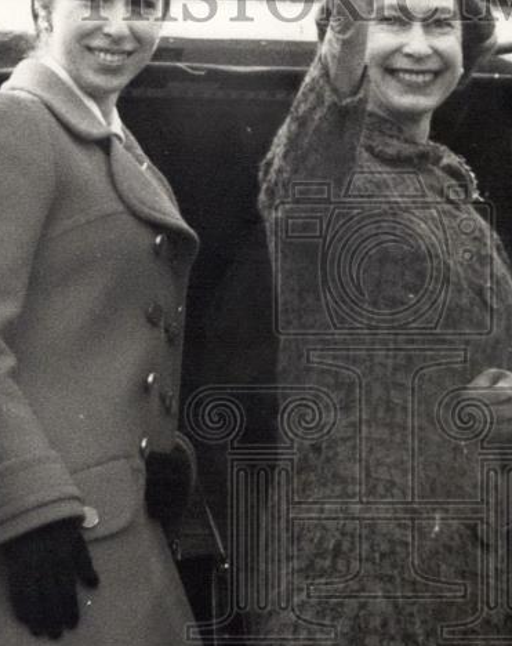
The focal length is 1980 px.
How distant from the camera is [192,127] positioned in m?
3.36

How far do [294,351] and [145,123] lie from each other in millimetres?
466

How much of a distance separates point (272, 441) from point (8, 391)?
1.46 feet

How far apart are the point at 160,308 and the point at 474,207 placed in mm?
553

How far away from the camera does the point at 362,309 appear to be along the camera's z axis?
3.31m

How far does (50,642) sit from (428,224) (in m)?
0.94

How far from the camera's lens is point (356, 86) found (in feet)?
11.0

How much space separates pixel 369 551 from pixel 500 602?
0.75 feet

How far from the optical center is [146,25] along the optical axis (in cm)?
339

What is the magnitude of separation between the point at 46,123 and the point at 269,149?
0.38 meters

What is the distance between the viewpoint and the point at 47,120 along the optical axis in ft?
11.0

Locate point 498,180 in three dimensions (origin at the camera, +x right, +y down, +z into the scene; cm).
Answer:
(41, -24, 335)

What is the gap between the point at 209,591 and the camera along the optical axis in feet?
10.6

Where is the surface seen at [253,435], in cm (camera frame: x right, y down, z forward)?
(0, 19, 327)

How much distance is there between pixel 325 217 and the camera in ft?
10.9

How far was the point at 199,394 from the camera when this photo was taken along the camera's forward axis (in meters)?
3.28

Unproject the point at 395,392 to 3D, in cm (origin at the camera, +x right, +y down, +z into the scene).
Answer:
(23, 12, 328)

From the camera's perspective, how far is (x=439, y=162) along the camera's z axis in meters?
3.35
